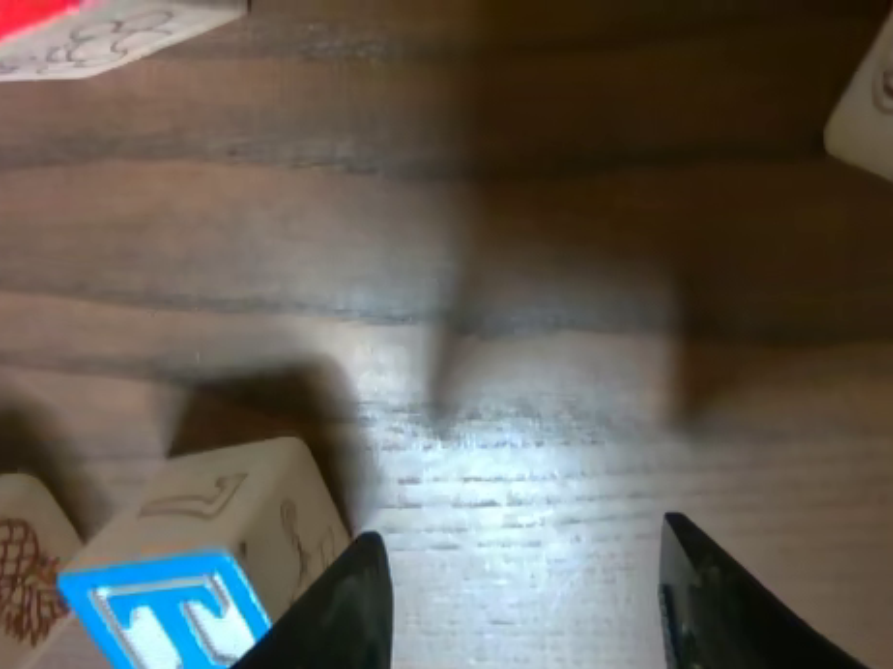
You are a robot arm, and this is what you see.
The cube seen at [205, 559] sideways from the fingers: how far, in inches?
About 1.7 in to the left, I think.
